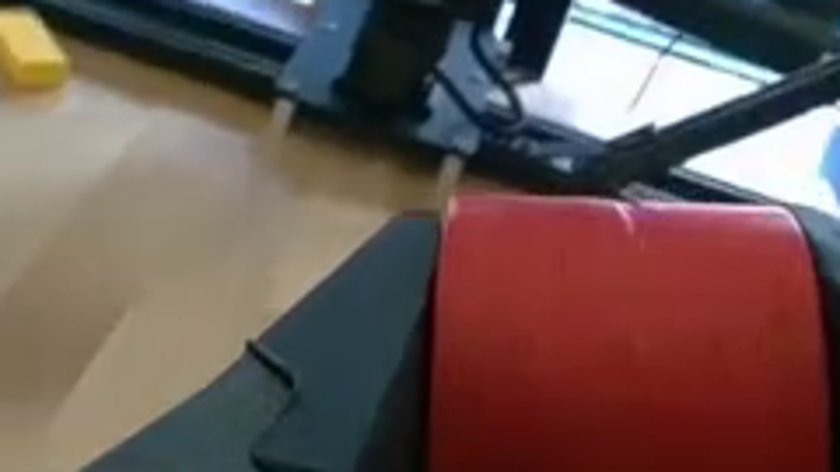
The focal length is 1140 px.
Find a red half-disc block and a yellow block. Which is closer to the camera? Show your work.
Red half-disc block: pixel (631, 351), depth ≈ 8.4 cm
Yellow block: pixel (15, 36), depth ≈ 64.9 cm
Comparison: 8.4 < 64.9
Closer: red half-disc block
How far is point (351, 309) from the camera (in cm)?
8.2
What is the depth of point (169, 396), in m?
0.465
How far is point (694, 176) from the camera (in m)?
0.769
